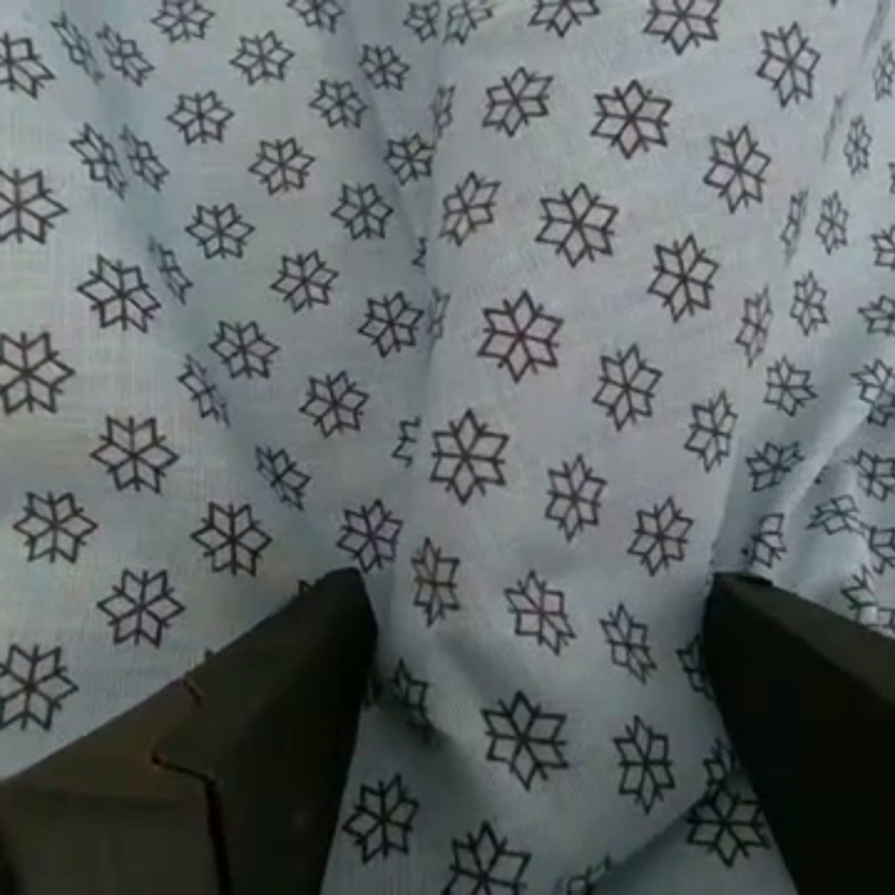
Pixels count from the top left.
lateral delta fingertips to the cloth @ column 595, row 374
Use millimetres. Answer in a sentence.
The horizontal offset in the image from the tool tip to the cloth @ column 595, row 374 is 8 mm right.

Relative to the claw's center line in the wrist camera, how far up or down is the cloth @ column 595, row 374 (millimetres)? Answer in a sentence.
In the eye-in-hand camera, the up/down gap between the gripper's aim and the cloth @ column 595, row 374 is 31 mm up.

